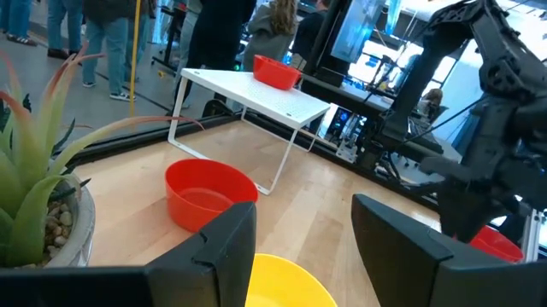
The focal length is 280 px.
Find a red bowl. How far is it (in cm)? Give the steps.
Location: (274, 73)
Opposite edges: (253, 65), (296, 82)
Span in pixels = sqrt((296 - 253)**2 + (82 - 65)**2) = 46 px
True span ~ 10.3 cm
Depth = focal length * true span / span in pixels = 280 * 10.3 / 46 = 62.7 cm
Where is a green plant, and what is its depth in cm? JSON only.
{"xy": [31, 177], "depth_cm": 16.5}
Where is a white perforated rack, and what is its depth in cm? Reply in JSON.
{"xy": [234, 88], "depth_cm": 45.6}
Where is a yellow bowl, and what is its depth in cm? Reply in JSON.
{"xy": [284, 286], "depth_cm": 26.5}
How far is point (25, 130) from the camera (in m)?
0.156
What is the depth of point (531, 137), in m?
0.335
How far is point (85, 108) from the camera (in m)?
2.102
